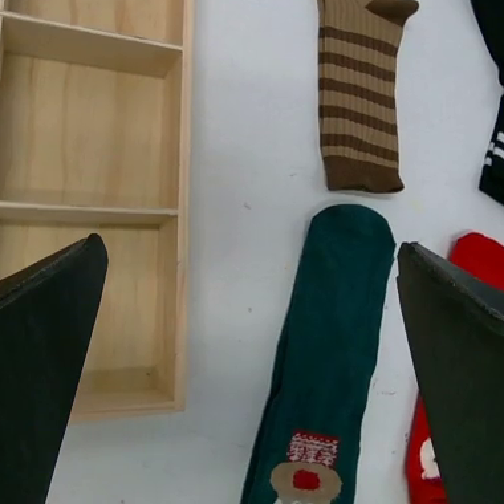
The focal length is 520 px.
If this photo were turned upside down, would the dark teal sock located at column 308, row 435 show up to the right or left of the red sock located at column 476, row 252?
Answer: Right
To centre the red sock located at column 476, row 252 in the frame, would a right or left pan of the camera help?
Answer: Right
